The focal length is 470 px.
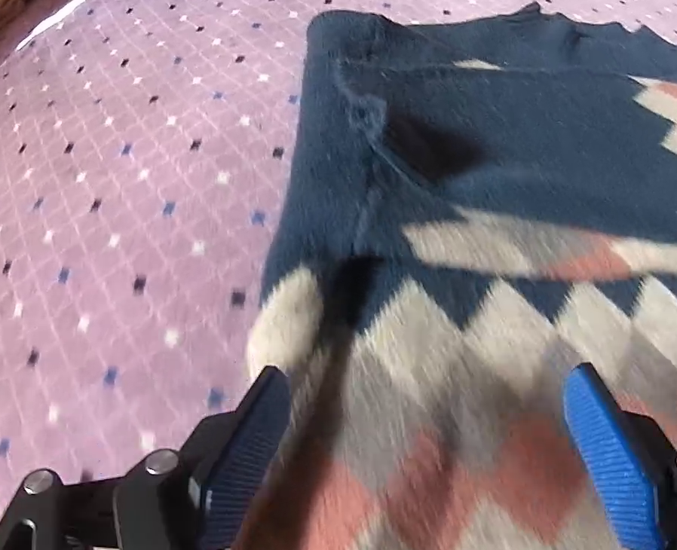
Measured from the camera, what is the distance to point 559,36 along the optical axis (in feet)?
1.00

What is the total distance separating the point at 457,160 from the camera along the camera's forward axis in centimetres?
21.5

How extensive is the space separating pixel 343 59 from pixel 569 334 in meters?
0.20

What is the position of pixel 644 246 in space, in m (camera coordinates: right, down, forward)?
(0.148, -0.012, 0.190)

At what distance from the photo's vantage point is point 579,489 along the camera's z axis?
0.14 metres

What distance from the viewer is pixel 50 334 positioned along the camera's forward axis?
203 millimetres

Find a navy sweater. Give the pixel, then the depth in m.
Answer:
(537, 172), 0.204 m

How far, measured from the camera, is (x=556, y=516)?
140 millimetres

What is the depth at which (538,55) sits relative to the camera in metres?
0.30

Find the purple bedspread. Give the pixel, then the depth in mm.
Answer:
[47, 203], 253 mm

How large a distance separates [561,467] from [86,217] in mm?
271

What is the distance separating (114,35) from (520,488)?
460mm

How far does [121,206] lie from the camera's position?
24.6 centimetres

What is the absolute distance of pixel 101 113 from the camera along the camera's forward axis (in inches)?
11.57

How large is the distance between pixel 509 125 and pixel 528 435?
0.16m

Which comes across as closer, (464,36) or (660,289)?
(660,289)

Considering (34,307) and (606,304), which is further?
(34,307)

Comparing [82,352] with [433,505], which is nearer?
[433,505]

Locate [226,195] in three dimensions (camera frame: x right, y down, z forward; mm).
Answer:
(-62, -42, 247)
